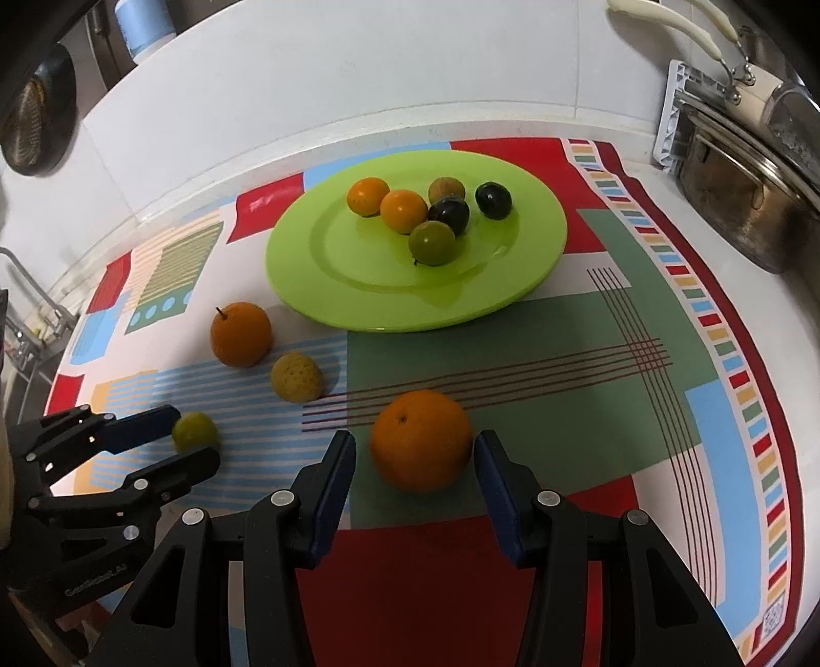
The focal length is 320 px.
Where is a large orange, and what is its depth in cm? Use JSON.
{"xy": [419, 436], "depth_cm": 10.8}
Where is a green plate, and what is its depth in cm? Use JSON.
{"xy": [343, 269], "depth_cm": 20.2}
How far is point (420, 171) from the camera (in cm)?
25.4
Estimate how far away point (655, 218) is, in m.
0.211
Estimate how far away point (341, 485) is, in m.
0.097
